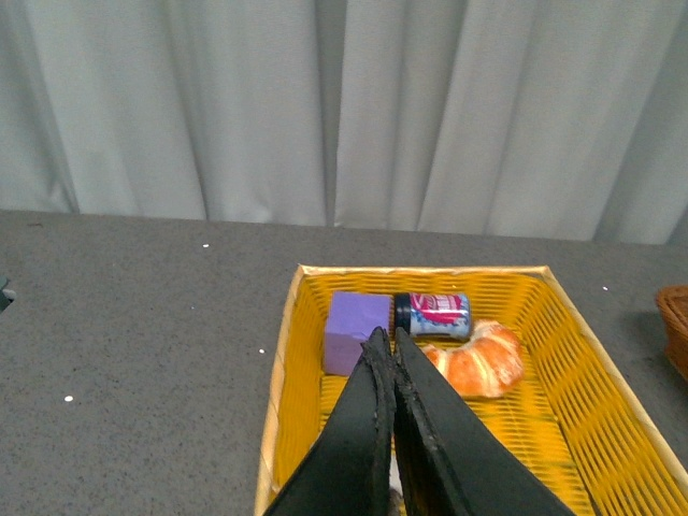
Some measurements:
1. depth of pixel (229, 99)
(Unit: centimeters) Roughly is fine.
56 cm.
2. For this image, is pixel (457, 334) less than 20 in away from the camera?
Yes.
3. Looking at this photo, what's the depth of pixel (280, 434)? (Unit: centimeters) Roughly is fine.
31 cm.
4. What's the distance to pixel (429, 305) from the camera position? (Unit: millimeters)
437 mm.
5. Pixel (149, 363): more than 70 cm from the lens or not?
No.
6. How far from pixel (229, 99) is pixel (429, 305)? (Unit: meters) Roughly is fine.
0.37 m.
